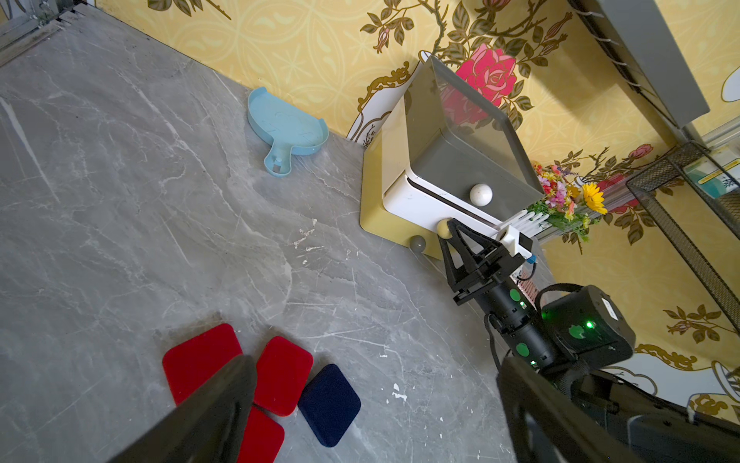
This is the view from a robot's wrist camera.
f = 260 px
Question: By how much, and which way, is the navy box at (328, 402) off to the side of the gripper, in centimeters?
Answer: 4.7 cm left.

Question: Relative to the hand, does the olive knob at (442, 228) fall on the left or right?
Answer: Right, as far as I can tell.

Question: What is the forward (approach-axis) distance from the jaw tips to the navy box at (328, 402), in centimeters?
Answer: 10.3 cm in the pointing direction.

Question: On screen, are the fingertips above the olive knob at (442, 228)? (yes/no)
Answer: No.

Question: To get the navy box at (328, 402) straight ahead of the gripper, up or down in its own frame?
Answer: You'd move down.

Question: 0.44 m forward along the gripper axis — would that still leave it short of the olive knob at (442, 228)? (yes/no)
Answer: No

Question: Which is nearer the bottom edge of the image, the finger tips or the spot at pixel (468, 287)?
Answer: The finger tips are closer to the bottom edge than the spot at pixel (468, 287).

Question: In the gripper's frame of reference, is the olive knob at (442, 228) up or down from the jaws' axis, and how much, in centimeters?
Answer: Move 9.9 cm down.

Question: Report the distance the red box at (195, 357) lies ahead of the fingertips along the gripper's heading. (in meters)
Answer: Still 0.099 m.

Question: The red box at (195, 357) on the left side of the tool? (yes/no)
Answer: Yes

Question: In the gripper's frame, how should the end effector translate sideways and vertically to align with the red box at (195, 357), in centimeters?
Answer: It's 16.3 cm left and 12.2 cm down.

